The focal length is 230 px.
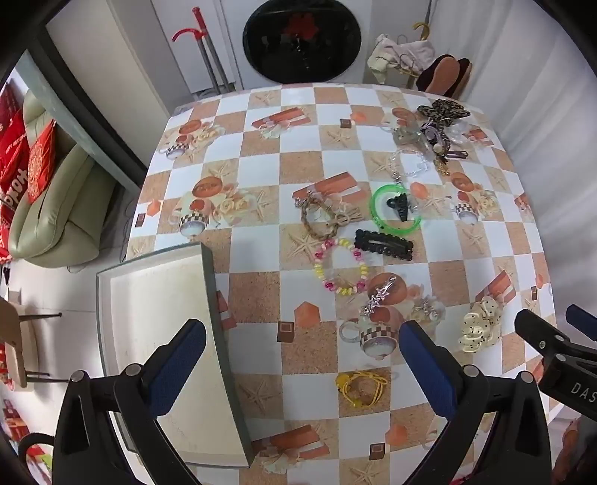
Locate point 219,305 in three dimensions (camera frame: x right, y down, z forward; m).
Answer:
(-0.104, 0.065, 0.276)

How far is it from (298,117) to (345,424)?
0.483m

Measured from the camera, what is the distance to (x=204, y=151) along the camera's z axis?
35.5 centimetres

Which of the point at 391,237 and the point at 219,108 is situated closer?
the point at 391,237

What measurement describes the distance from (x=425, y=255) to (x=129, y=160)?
1.150 metres

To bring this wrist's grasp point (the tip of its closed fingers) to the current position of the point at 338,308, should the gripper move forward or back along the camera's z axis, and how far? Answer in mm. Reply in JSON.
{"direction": "forward", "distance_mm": 139}

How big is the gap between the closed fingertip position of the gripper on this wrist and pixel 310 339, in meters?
0.146

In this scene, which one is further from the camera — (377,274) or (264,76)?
(264,76)

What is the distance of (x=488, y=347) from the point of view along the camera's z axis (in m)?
0.235

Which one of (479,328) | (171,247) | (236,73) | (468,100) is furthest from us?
(236,73)

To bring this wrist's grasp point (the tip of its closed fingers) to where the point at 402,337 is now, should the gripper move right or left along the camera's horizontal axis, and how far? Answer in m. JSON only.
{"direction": "right", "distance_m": 0.050}

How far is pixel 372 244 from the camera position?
285 millimetres

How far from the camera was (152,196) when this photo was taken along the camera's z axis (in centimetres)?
33.3

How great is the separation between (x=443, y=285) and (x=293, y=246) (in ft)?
0.695

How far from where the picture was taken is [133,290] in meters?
0.282

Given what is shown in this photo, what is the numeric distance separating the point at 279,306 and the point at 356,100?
407 millimetres

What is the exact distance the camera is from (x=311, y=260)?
0.289m

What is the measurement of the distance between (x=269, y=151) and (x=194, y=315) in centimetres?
27.1

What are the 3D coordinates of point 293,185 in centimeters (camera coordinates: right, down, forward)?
(-1.2, -10.0, 32.3)

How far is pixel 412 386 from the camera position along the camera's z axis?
233 mm

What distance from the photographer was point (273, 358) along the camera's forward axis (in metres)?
0.255

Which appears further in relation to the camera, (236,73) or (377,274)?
(236,73)

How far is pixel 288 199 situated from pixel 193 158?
0.202m

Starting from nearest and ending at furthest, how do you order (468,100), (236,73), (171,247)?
(171,247), (468,100), (236,73)

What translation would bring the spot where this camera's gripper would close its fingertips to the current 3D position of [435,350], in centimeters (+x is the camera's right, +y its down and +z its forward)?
(5.5, 0.4, -5.4)

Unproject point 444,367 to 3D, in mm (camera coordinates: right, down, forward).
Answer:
(54, 42, 66)

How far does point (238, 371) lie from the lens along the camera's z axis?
250 millimetres
